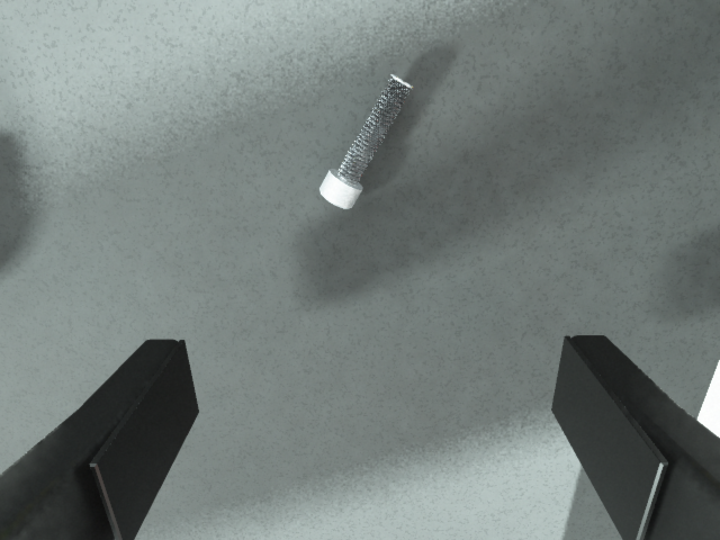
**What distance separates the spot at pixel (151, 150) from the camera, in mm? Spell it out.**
One hundred fourteen millimetres.

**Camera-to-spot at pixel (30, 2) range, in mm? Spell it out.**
One hundred two millimetres.

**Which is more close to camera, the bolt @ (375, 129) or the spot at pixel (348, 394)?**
The bolt @ (375, 129).

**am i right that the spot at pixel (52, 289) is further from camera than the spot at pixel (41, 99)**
Yes.

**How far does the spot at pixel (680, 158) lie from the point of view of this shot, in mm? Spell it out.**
One hundred seven millimetres.

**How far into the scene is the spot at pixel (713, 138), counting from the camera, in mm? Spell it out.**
One hundred five millimetres.

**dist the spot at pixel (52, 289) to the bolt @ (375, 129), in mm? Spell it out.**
One hundred seven millimetres.

